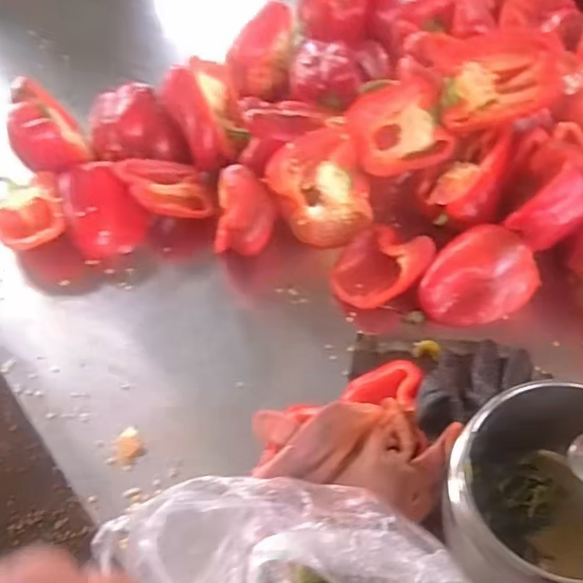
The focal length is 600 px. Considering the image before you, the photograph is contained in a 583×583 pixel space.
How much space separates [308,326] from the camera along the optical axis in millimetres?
607

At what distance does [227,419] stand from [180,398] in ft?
0.168

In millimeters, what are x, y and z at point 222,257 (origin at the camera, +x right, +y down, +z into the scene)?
(-67, -28, 667)

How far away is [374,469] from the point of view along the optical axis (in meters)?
0.415

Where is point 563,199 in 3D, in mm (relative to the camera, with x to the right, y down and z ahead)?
(257, -84, 562)

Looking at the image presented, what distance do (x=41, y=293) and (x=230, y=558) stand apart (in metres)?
0.372

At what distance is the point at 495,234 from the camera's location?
58.3 cm

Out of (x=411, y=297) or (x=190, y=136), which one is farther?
(x=190, y=136)

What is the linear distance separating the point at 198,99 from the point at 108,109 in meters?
0.124

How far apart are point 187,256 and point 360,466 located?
0.357 m

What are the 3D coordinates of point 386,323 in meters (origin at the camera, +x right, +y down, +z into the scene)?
(0.095, 0.034, 0.592)

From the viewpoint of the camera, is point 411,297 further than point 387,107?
No

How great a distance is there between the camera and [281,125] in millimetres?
673

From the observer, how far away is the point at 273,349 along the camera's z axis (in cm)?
59.6

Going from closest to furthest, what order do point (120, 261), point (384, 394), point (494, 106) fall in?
point (384, 394) < point (494, 106) < point (120, 261)

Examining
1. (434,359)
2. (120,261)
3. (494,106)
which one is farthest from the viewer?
(120,261)

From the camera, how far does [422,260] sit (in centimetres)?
60.1

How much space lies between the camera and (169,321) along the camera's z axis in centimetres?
63.3

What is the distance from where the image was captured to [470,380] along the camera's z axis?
512mm

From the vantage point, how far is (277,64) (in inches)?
33.01

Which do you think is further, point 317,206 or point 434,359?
point 317,206

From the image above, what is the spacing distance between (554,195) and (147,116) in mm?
456
